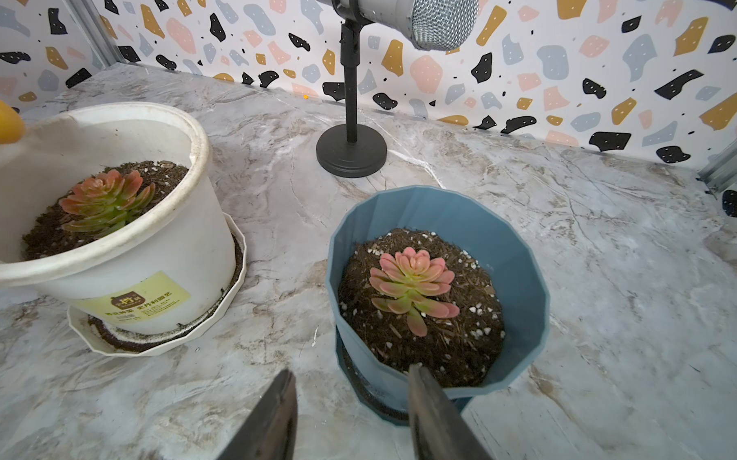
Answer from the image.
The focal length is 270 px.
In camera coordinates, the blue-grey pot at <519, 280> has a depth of 195 mm.
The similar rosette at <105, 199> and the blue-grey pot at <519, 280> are 315 mm apart.
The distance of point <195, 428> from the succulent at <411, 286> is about 207 mm.
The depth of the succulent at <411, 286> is 200 mm.
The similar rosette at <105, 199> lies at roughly 203 mm from the camera.
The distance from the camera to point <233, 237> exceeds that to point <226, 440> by 102 mm.
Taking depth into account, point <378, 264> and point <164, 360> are 215 mm apart.
